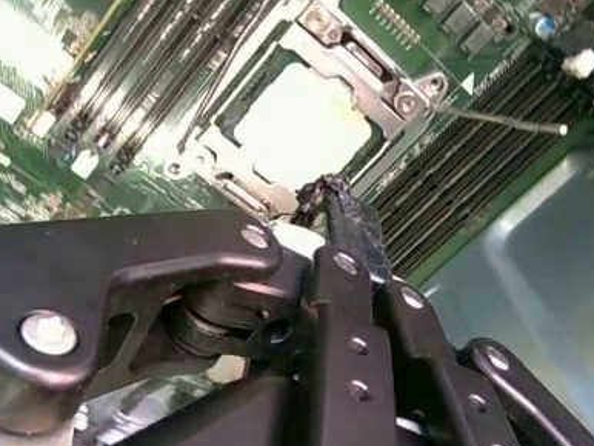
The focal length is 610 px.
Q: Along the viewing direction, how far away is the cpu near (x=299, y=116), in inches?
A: About 9.4 in from the camera.
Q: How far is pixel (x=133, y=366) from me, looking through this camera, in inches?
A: About 4.1 in.
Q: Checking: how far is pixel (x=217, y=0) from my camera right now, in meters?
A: 0.224 m.
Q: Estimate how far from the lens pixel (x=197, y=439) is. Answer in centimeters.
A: Roughly 7.2 cm from the viewpoint.
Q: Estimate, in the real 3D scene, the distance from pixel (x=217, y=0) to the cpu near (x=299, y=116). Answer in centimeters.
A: That's roughly 5.1 cm.
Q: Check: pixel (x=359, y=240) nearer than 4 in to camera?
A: No
